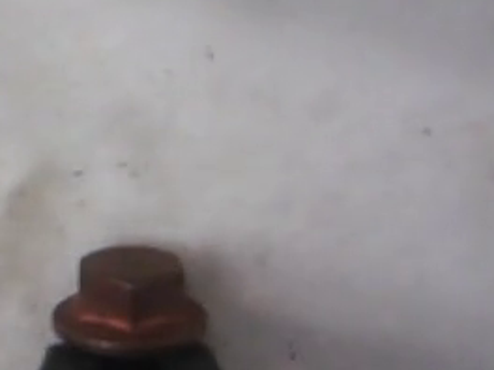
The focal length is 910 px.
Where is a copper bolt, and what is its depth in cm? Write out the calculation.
Location: (128, 298)
Endpoints: (66, 299), (195, 299)
Apparent size = 195 - 66 = 129 px
Actual size ≈ 1.6 cm
Distance from the camera = focal length · actual size / apparent size = 910 · 1.6 / 129 = 11.3 cm
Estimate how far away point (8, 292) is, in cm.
13.2
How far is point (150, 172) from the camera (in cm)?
12.7
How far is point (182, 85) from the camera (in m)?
0.125
